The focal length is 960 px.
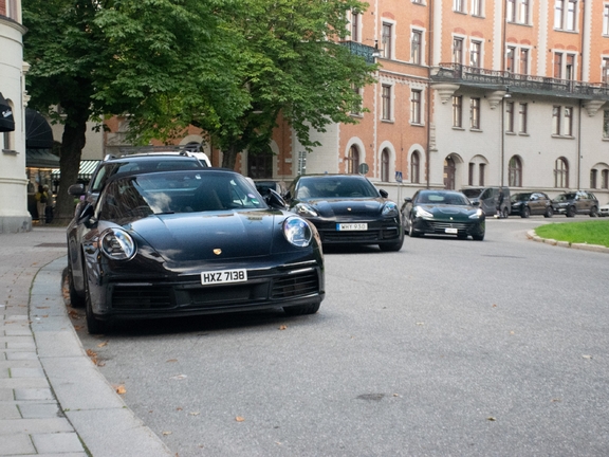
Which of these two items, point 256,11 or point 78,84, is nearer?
point 78,84

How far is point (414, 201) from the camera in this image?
86.1 feet

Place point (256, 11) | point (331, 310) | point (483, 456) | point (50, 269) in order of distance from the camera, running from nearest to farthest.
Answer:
point (483, 456) < point (331, 310) < point (50, 269) < point (256, 11)

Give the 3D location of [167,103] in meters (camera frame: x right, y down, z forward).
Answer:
(-4.91, -4.49, 34.56)

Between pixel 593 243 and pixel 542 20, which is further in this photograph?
pixel 542 20

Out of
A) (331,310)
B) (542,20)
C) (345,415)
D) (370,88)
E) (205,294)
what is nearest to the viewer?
(345,415)

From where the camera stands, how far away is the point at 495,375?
5.92 m

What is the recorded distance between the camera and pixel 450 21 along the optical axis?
63.6m

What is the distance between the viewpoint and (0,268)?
1376cm

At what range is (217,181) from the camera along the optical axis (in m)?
9.40

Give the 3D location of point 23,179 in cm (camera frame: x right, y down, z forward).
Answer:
(-816, -143, 2807)

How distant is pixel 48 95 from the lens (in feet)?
112

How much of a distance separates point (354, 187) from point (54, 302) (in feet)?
32.1

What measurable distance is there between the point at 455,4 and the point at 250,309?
59.3 m

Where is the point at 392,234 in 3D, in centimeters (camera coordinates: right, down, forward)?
(159, 10, 1732)

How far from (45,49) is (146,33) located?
142 inches

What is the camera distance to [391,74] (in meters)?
60.2

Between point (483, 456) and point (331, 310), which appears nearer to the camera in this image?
point (483, 456)

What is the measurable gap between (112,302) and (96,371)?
166 cm

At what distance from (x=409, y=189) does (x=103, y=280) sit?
5356 cm

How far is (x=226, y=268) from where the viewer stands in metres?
7.66

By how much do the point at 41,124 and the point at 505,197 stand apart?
32.5 meters

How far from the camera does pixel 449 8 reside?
63.6 m
